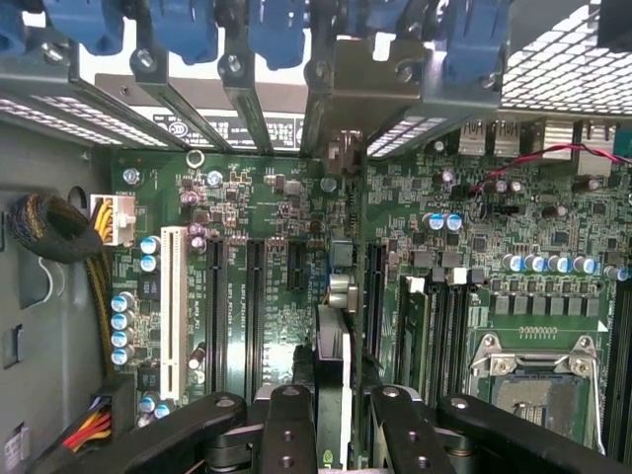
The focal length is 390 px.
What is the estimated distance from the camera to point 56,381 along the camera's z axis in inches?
6.64

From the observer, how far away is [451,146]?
19.5 centimetres

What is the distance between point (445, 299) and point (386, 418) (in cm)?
12.9

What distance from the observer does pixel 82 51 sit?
8.9 cm

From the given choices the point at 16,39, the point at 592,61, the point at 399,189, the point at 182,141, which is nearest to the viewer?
the point at 16,39

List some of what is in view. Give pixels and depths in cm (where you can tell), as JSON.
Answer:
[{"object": "motherboard", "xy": [285, 248], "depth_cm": 20.5}, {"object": "gpu", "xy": [334, 366]}]

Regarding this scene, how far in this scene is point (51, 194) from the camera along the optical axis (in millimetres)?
161

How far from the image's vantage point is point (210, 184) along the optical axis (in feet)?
0.656

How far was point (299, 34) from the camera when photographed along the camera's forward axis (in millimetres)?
82

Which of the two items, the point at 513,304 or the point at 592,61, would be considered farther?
the point at 513,304

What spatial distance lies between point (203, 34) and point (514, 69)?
10.1 centimetres

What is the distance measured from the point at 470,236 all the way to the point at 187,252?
150mm

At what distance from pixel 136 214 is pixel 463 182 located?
17.2 cm

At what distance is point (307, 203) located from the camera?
0.204m

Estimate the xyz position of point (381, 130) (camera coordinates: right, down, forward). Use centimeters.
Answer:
(2.3, -3.8, 13.3)

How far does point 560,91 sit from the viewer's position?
0.474 ft

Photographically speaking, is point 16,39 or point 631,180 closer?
point 16,39

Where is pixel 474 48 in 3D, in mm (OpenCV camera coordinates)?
(34, -41, 82)
